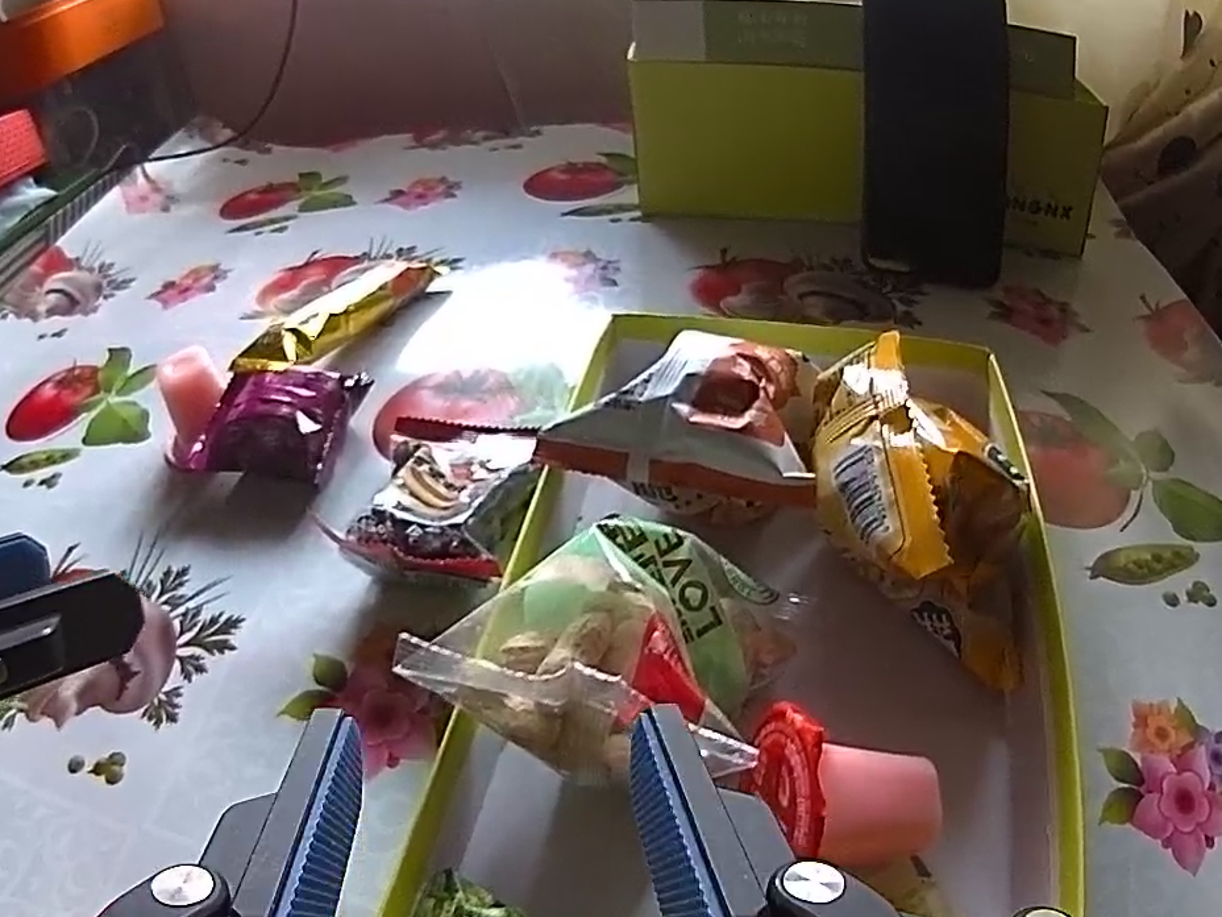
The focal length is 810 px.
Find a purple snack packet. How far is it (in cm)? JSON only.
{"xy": [278, 422], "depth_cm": 30.8}
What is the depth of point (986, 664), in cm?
19.7
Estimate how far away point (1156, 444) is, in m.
0.255
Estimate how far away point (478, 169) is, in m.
0.540
